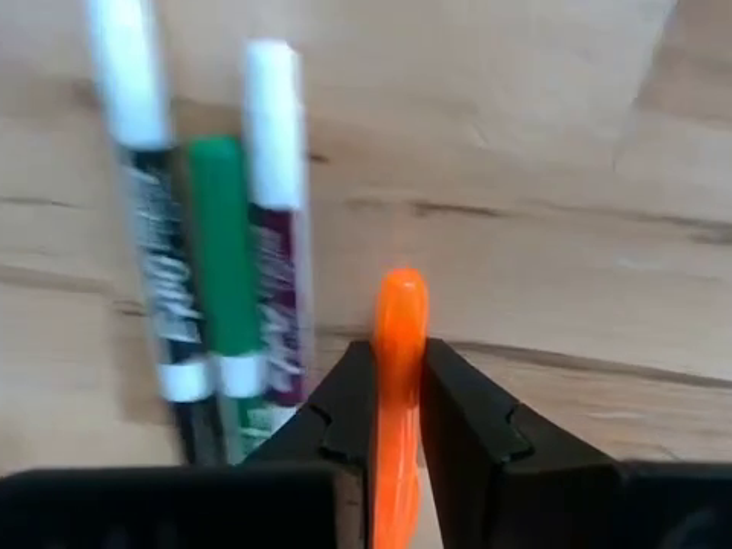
* **est. distance the white-capped marker @ (148,229) to the orange marker @ (401,307) (inches):** 2.2
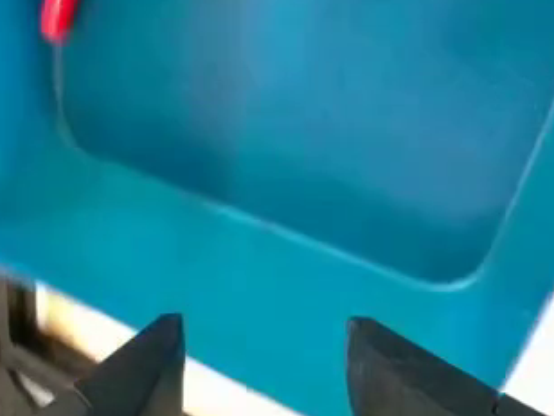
* **est. distance the point at (290,191) to the point at (209,355) (inches):** 2.6
